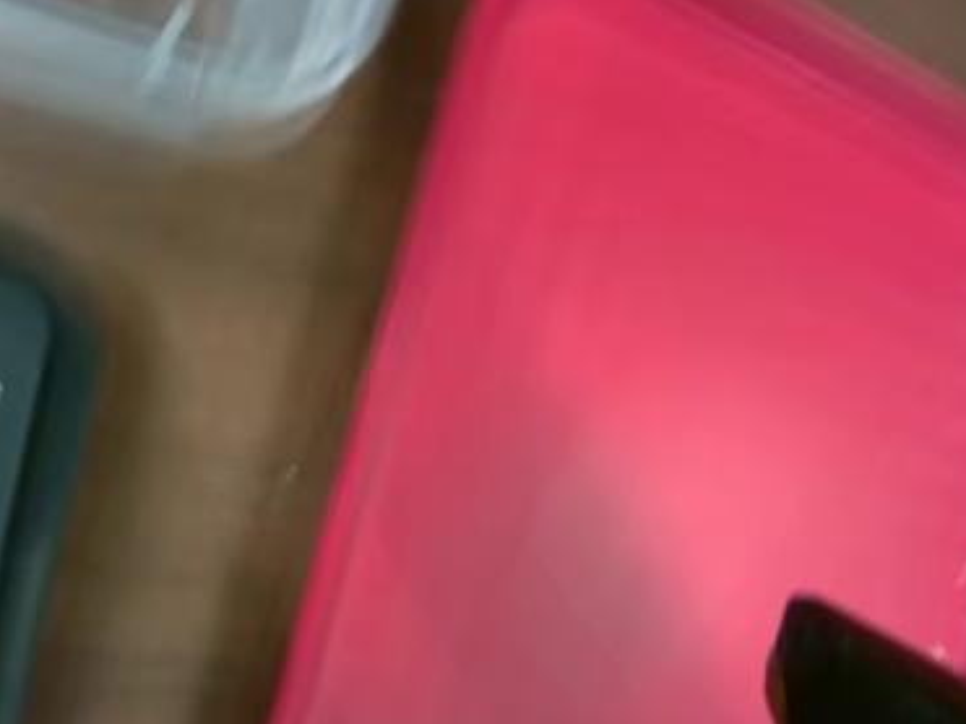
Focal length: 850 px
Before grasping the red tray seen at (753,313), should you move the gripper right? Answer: Yes
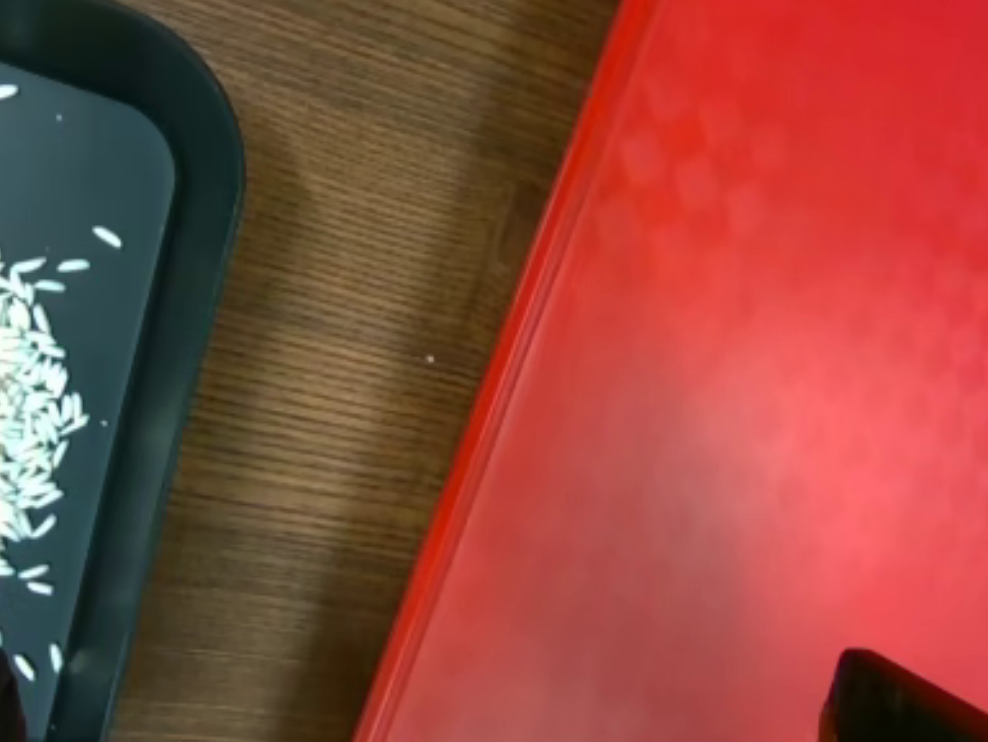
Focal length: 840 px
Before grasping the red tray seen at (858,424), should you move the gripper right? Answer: Yes
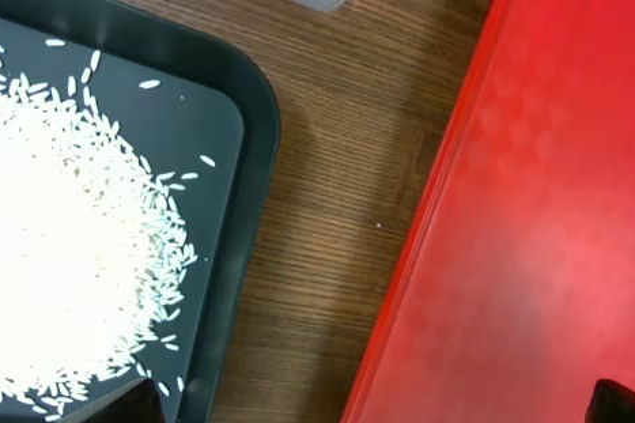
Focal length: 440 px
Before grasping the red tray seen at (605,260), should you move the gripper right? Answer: Yes
